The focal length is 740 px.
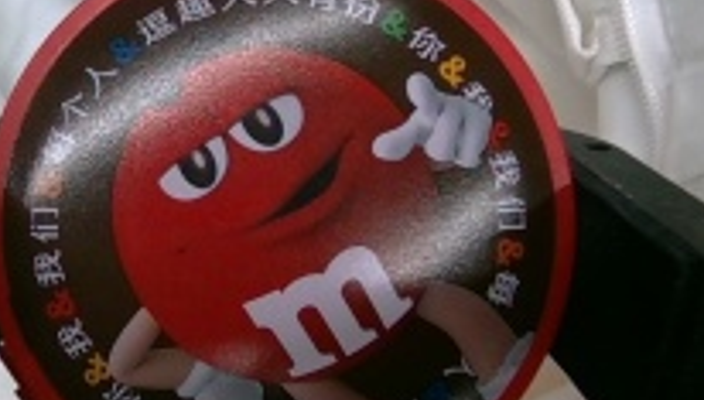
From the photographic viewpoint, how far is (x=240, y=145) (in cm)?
8.1

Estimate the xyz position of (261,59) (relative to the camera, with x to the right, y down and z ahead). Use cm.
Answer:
(-1.0, -1.6, 8.1)

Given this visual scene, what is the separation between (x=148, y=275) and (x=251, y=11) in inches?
1.24

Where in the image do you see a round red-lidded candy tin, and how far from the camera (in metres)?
(278, 223), 0.083 metres

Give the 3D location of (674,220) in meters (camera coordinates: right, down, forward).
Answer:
(0.033, 0.002, 0.085)

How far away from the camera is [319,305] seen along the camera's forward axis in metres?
0.084

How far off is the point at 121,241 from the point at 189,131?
0.57 inches

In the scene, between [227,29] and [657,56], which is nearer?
[227,29]

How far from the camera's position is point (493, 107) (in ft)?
0.286

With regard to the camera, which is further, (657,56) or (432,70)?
(657,56)

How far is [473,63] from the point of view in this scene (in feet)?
0.283

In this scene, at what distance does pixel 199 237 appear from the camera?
0.267ft

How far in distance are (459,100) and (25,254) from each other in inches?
2.03

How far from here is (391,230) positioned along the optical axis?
85 mm

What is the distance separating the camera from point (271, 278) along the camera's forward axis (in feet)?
0.272

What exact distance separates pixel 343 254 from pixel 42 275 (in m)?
0.034

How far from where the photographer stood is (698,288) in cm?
7.7
